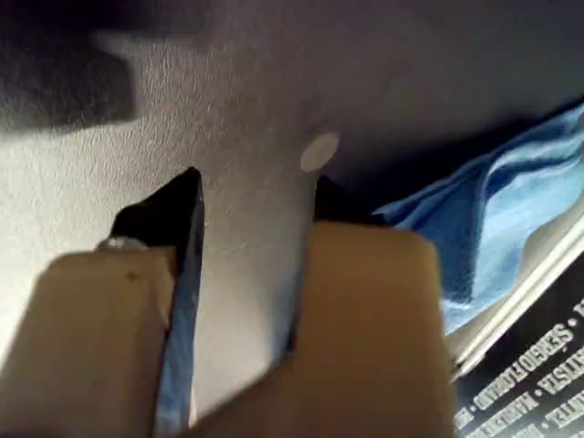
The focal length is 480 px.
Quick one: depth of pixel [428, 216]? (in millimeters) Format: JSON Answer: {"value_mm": 165}
